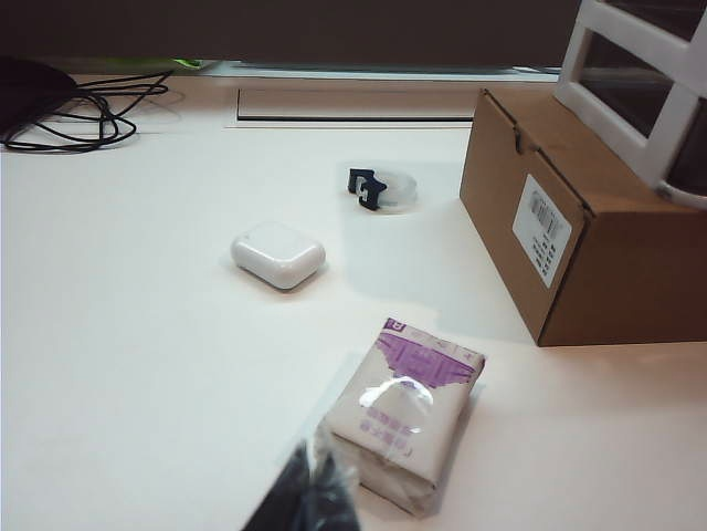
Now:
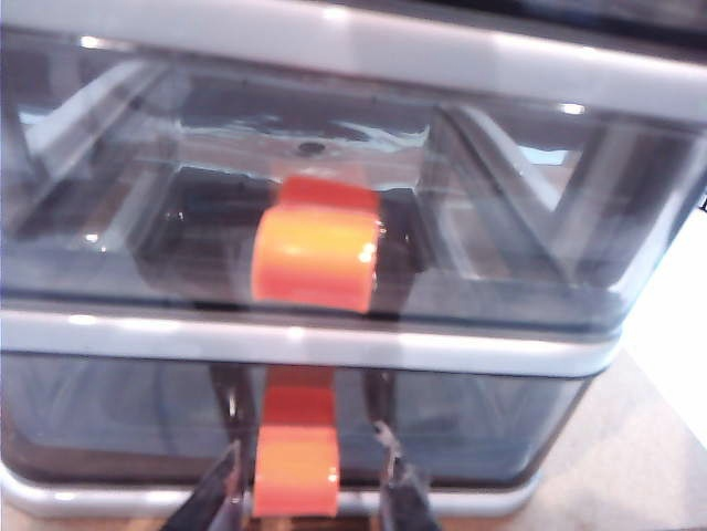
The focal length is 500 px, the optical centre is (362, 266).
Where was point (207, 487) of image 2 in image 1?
on the gripper
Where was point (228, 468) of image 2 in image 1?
on the gripper
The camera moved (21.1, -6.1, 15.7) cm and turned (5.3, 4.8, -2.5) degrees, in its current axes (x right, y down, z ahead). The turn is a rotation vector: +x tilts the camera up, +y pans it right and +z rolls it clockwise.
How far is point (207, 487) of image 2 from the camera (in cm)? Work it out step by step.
Same point in image 1: it moves with the camera, so can't triangulate
Estimated depth ≈ 8.3 cm
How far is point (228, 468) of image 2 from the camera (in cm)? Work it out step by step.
Same point in image 1: it moves with the camera, so can't triangulate
Estimated depth ≈ 8.7 cm
